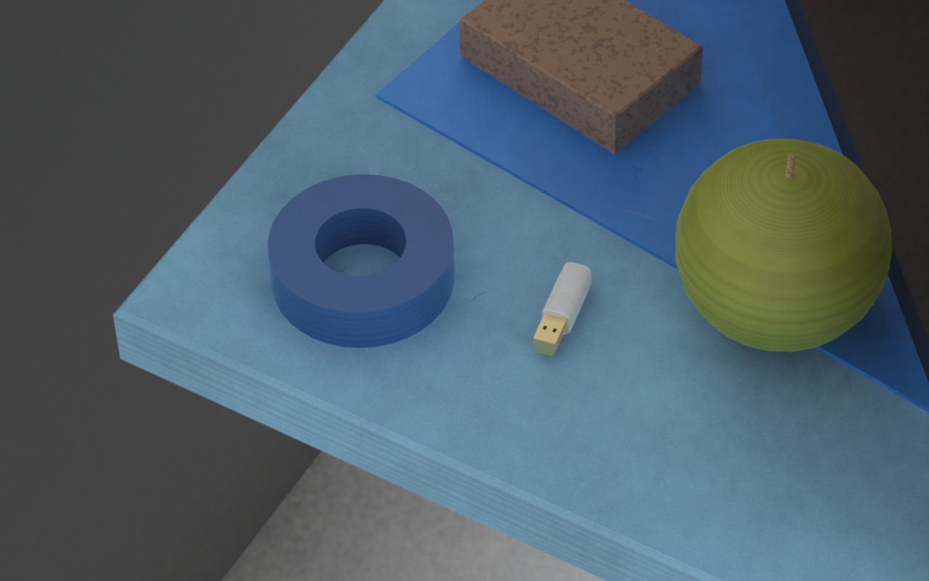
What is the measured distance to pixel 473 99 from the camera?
1.08 m

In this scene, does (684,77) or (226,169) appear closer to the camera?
(684,77)

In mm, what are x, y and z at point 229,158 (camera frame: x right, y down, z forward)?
(-148, -83, 1830)

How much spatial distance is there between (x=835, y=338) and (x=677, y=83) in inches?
5.34

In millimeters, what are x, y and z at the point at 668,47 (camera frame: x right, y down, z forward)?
(75, -90, 1069)

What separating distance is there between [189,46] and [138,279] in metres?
0.15

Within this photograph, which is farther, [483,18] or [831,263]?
[483,18]

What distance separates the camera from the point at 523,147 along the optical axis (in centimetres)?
106.5

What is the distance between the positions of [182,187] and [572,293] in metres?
0.81

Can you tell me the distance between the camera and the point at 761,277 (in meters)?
0.95

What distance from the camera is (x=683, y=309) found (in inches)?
39.94

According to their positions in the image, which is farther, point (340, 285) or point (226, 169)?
point (226, 169)

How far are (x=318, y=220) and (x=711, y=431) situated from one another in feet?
0.52

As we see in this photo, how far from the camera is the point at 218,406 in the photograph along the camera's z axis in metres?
1.96

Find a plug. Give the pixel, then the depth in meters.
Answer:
(562, 307), 1.001 meters

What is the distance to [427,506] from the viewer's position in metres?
2.12

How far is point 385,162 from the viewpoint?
3.490 feet

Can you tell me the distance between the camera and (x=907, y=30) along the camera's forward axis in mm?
1080
